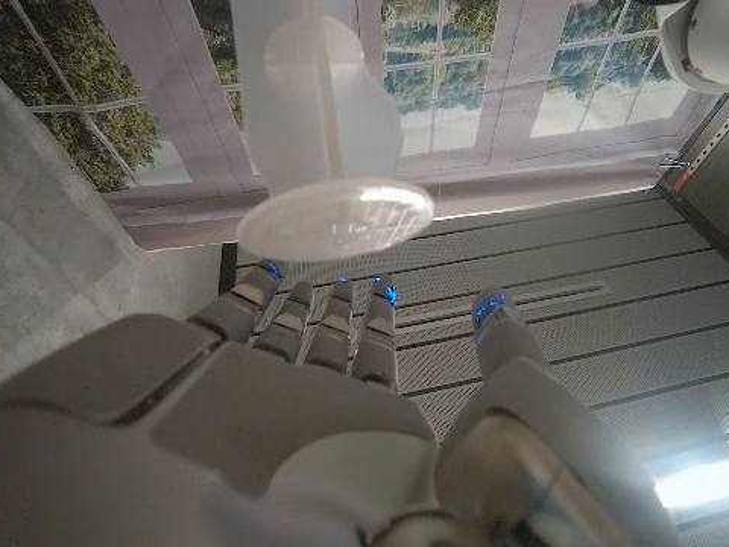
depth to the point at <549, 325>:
1.51 m
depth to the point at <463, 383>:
1.37 m
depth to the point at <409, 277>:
1.68 m
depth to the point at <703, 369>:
1.37 m
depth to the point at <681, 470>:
1.15 m
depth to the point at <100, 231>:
0.89 m
